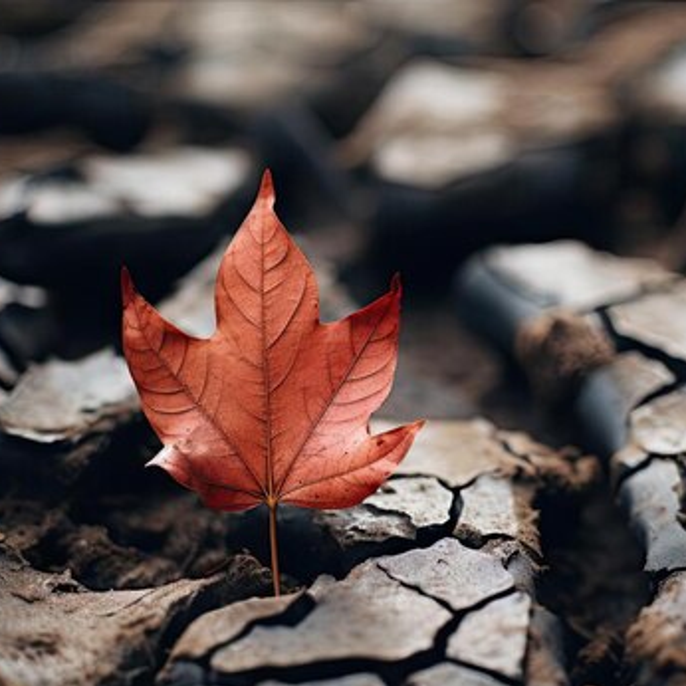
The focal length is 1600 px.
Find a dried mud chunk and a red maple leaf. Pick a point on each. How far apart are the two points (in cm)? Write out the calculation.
Dried mud chunk: at (30, 635), depth ≈ 40.9 cm
Red maple leaf: at (268, 383), depth ≈ 41.2 cm
Gap in the image plane ≈ 8.8 cm
Depth gap = 41.2 - 40.9 = 0.3 cm
Total distance = √(gap in the image plane² + depth gap²) = √(8.8² + 0.3²) = 8.8 cm
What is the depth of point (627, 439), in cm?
49.1
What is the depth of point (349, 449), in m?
0.419
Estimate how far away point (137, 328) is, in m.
0.406
